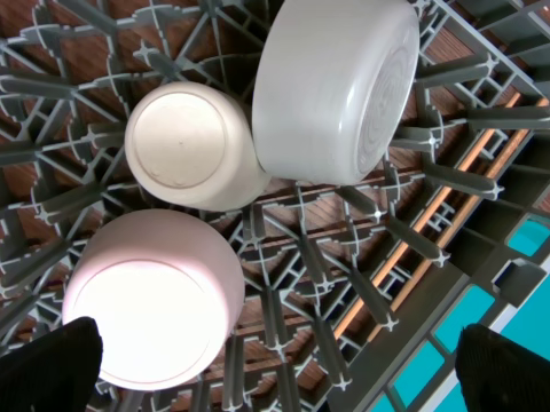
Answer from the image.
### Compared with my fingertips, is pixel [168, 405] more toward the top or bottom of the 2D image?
Pixel [168, 405] is closer to the bottom edge than the fingertips.

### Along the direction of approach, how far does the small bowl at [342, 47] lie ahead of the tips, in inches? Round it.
I'd say 4 in.

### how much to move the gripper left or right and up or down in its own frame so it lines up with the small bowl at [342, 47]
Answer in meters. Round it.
You'd move 0.03 m to the right and 0.06 m up.

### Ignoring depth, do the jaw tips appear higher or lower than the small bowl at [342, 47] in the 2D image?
In the 2D image, the jaw tips appear lower than the small bowl at [342, 47].

